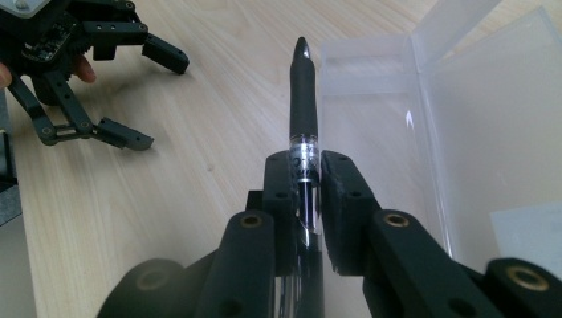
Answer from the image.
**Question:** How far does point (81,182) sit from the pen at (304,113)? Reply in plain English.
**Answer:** 227 mm or so.

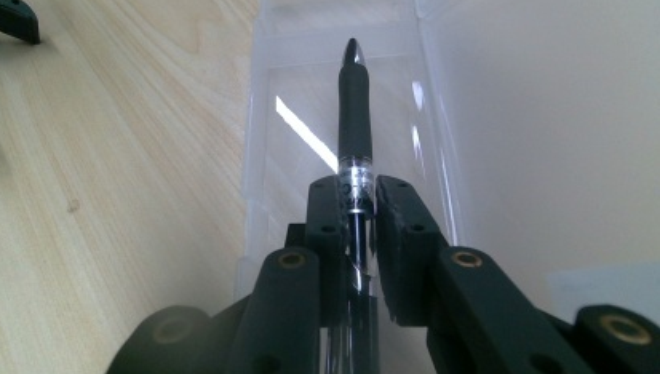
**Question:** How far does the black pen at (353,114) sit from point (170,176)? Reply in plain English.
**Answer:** 92 mm or so.

